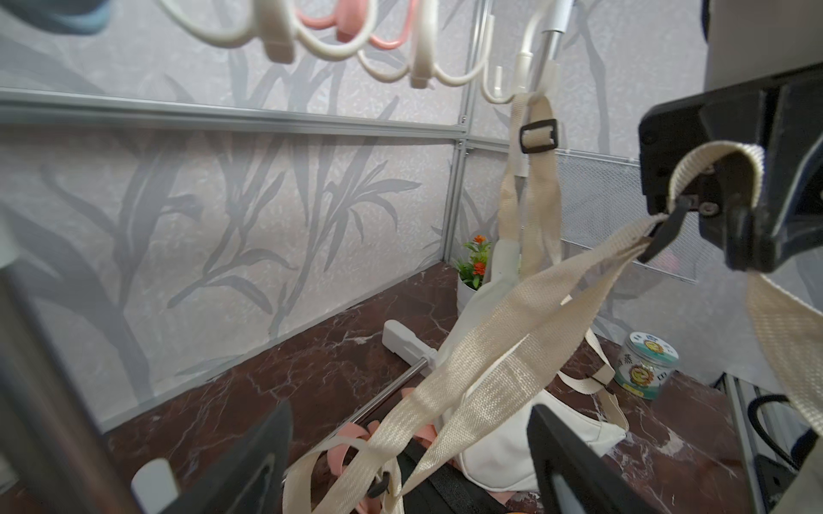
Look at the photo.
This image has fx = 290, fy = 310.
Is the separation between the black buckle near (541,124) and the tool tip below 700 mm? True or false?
true
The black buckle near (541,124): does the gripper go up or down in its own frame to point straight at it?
up
